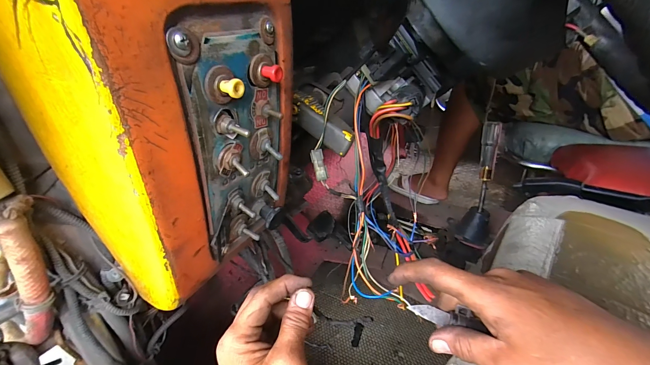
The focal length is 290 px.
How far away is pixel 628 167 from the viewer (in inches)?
22.54

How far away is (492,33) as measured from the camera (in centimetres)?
21.4

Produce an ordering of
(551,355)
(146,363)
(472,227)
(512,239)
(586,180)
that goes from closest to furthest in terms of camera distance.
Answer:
1. (551,355)
2. (146,363)
3. (512,239)
4. (586,180)
5. (472,227)

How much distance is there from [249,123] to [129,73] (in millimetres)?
99

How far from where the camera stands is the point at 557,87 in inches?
29.40

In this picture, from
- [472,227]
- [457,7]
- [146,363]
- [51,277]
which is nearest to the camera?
[457,7]

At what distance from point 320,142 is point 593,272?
1.158ft

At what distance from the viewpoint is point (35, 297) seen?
24.2cm

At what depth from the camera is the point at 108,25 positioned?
0.135 m

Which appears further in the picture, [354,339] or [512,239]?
[354,339]

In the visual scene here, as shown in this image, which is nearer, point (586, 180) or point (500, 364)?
point (500, 364)

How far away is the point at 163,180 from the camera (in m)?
0.189

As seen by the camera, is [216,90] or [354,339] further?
[354,339]

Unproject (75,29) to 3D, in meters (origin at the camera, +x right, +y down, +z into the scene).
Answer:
(-0.110, -0.068, 0.127)

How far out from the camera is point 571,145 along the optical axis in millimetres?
746

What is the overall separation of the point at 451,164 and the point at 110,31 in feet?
3.486

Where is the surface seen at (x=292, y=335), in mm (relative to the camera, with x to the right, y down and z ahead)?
(-27, 127, 239)

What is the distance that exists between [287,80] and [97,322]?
32.3cm

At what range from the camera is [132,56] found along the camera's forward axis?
149 mm

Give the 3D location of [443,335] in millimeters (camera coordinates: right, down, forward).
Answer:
(97, 125, 234)

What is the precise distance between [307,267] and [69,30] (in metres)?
0.779

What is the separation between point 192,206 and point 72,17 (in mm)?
133

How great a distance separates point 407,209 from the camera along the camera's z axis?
1.134 m
